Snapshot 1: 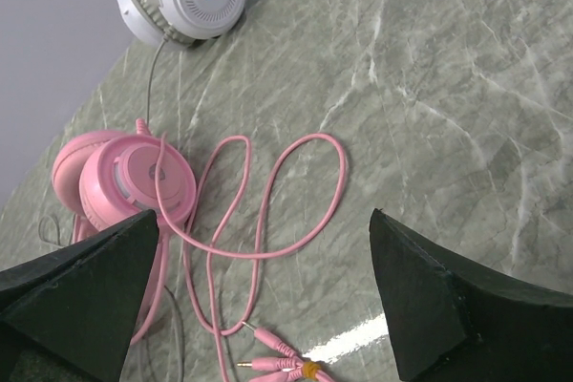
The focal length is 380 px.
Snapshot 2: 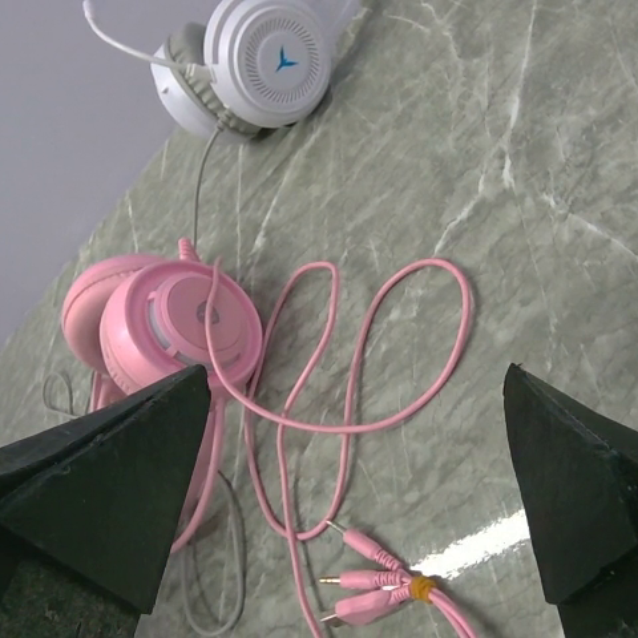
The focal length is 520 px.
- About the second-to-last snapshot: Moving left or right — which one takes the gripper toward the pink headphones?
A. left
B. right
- A. left
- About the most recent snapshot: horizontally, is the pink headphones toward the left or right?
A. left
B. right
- A. left
